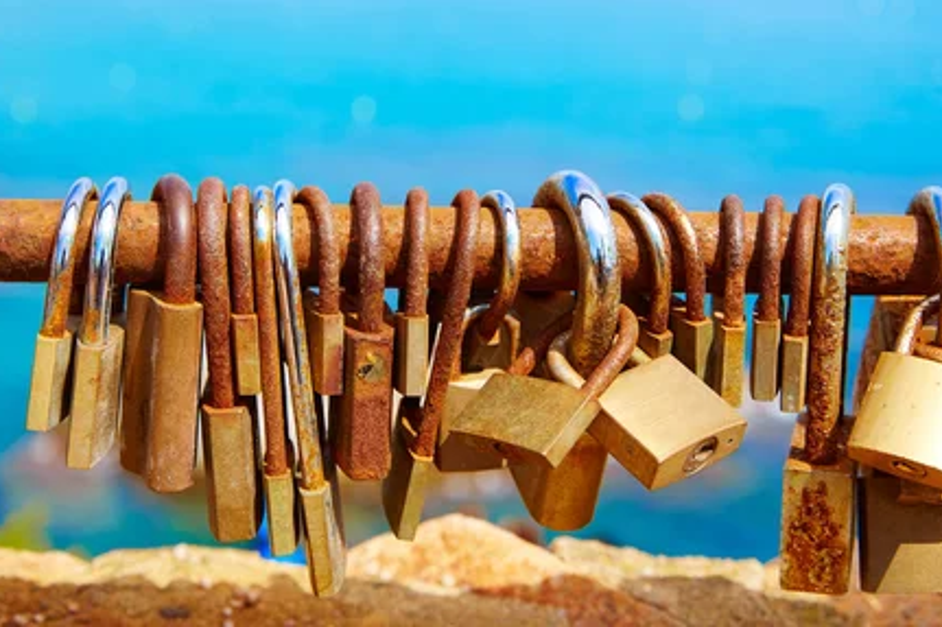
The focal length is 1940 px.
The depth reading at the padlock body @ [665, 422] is 493 millimeters.
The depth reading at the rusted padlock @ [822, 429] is 534 millimeters.
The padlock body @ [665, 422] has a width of 36 millimeters.
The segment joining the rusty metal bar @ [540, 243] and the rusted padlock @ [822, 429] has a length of 95 millimeters.
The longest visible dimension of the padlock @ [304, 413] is 112 millimeters.
